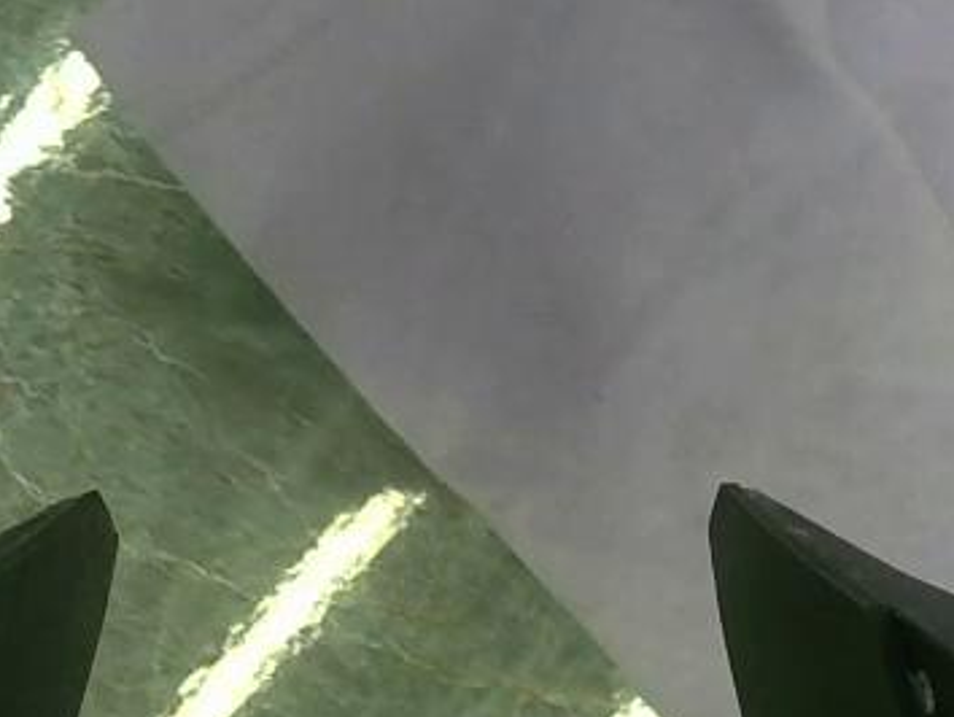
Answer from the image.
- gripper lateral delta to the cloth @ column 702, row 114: Right by 4.9 cm
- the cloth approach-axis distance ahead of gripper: 6.8 cm
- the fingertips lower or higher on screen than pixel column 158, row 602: Higher
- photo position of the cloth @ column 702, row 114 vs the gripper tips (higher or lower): Higher
